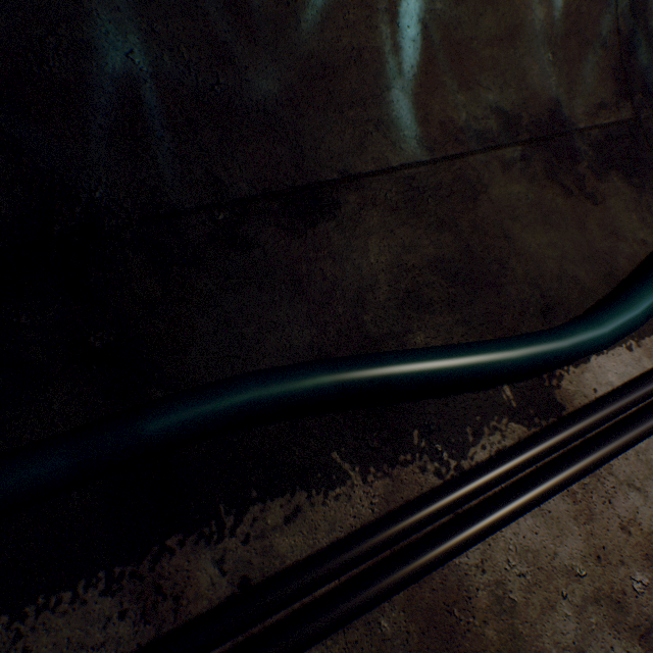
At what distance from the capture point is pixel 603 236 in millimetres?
1442

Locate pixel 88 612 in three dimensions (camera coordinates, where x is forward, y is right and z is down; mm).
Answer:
(763, -557, 669)

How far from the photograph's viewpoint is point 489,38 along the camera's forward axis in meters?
1.40

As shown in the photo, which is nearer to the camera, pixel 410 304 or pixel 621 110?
pixel 410 304

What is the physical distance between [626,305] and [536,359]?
468 mm

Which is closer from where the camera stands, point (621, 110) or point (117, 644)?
point (117, 644)

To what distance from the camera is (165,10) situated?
102 centimetres

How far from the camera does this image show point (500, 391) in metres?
1.13

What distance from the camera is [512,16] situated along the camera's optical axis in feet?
4.68

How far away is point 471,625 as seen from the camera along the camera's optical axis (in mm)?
892

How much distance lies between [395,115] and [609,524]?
161 cm

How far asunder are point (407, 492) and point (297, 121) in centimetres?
129

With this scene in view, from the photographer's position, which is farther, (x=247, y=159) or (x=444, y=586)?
(x=247, y=159)

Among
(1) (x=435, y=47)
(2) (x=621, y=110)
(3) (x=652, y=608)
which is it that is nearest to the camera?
(3) (x=652, y=608)

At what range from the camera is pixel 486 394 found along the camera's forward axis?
1.12 meters

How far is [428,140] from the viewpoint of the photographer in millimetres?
1319

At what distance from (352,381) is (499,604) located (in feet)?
2.49

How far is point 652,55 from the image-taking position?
5.64 ft

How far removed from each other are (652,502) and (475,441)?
0.65 meters

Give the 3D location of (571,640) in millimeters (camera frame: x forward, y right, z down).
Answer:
(923, 694, 887)

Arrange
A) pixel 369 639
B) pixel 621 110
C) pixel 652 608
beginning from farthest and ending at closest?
pixel 621 110, pixel 652 608, pixel 369 639

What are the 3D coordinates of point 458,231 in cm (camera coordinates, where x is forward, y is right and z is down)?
(128, 52, -37)

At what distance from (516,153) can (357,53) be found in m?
0.79
